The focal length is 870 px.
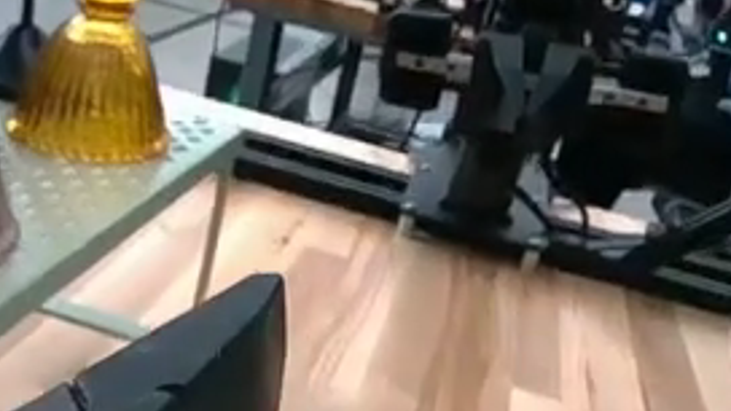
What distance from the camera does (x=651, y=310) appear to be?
732 millimetres

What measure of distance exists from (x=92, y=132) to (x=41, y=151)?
2.4 centimetres

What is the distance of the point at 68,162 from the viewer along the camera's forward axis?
39.6 cm

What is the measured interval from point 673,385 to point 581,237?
0.194 m

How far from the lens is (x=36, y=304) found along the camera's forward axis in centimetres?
31.4

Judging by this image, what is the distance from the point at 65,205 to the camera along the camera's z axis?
363 millimetres

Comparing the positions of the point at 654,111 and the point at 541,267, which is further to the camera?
the point at 541,267

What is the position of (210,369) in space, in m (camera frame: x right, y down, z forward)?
(-0.014, 0.015, 0.082)

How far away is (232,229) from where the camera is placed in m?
0.705

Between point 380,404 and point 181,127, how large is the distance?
0.659 feet

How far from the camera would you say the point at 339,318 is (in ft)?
2.008

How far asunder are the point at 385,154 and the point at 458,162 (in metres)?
0.077

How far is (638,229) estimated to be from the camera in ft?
2.753

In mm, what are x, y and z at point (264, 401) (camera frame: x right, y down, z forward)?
(-11, 22, 99)

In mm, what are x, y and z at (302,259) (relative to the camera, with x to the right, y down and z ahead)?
(-47, 41, 685)

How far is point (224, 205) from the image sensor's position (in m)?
0.683

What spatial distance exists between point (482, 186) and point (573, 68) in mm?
242

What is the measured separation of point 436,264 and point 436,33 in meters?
0.244

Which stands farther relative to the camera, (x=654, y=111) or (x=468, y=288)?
(x=468, y=288)

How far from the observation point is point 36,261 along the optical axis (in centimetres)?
32.2
